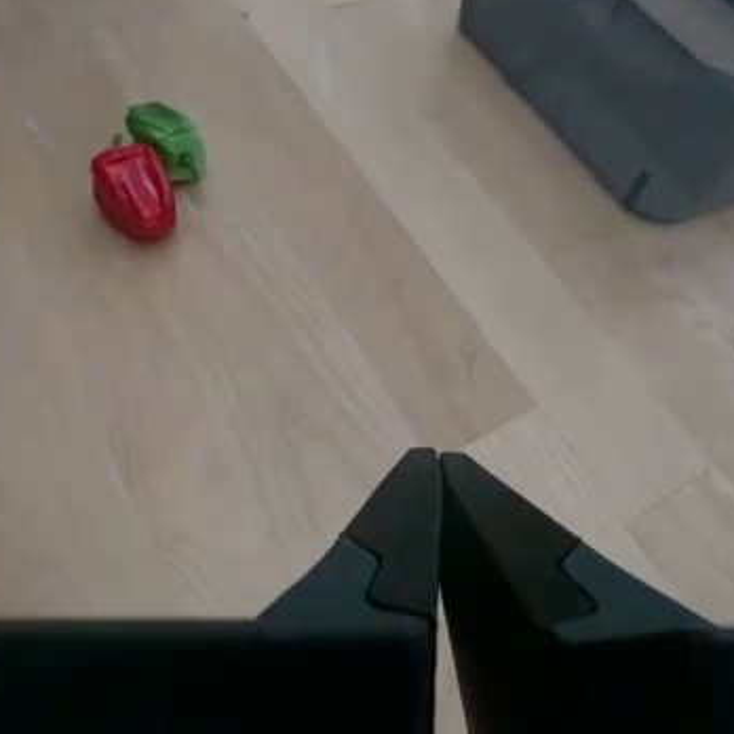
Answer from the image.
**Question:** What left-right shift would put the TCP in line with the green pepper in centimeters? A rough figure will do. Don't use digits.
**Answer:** Left ten centimetres.

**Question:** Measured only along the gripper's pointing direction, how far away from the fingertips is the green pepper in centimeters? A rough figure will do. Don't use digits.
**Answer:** Nineteen centimetres.

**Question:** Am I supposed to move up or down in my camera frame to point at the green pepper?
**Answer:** Up.

